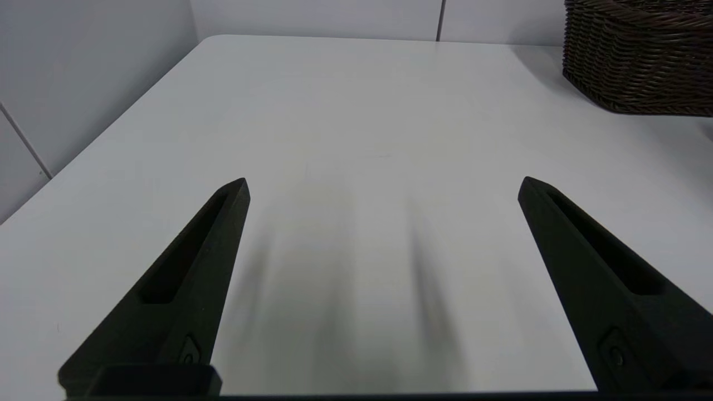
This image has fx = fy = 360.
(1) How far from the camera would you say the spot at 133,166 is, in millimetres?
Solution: 313 millimetres
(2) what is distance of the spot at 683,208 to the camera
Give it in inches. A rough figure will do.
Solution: 11 inches
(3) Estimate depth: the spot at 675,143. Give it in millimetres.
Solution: 362 millimetres
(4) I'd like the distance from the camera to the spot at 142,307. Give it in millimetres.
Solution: 71 millimetres
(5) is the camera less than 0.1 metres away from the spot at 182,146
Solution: no
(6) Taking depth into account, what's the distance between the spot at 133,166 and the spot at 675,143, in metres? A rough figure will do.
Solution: 0.52 metres
